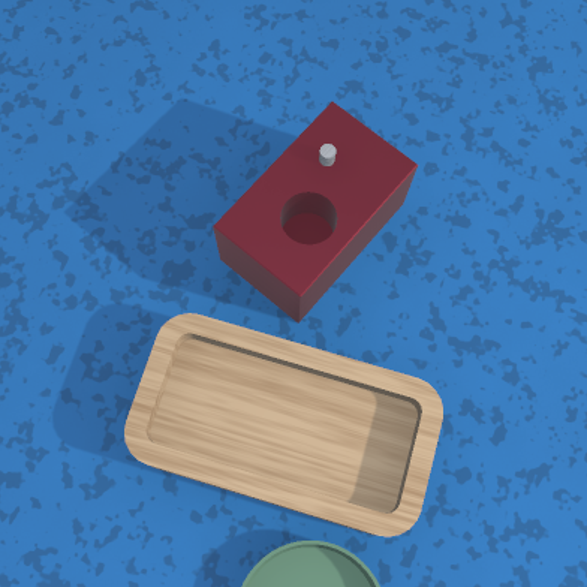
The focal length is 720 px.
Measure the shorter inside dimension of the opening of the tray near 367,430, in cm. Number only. 4.5
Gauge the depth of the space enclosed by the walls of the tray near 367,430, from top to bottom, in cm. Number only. 0.9
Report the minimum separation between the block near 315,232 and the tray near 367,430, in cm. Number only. 1.3
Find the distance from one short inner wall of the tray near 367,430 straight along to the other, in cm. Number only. 9.9
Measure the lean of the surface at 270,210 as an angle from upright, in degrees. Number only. 90
